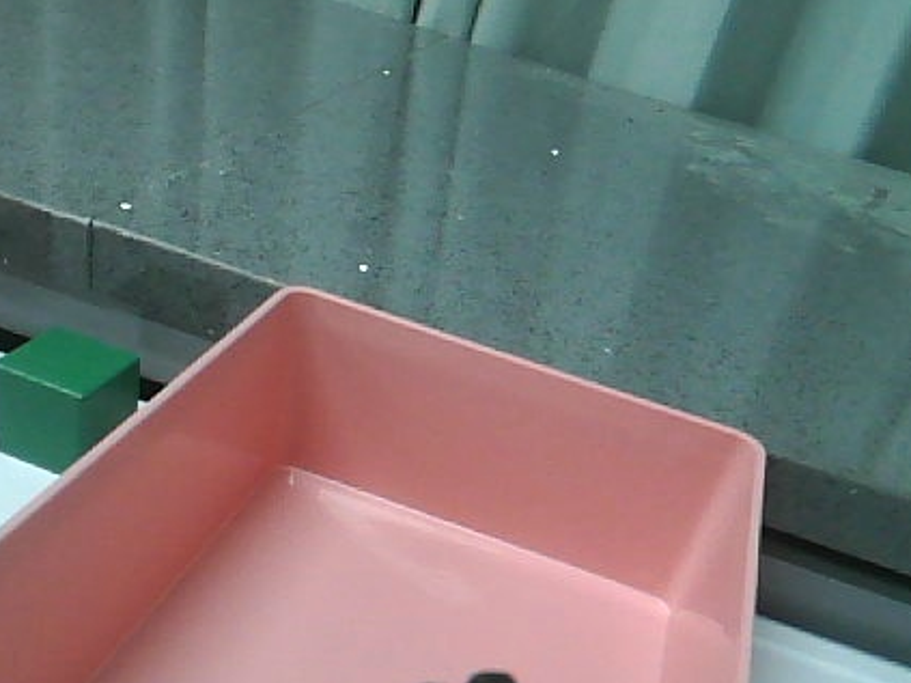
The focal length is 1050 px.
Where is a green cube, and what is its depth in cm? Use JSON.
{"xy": [65, 386], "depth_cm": 48.2}
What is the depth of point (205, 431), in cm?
44.1
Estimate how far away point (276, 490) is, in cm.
52.5
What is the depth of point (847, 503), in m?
0.487
